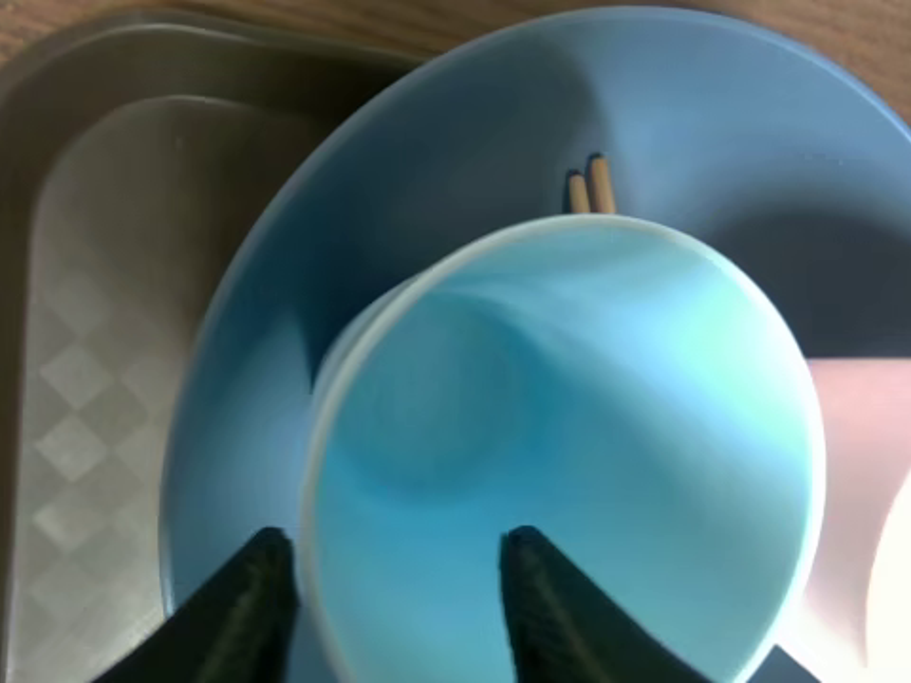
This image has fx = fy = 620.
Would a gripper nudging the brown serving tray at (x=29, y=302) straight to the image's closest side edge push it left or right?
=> left
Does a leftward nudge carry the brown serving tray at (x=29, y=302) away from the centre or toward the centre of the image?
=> away from the centre
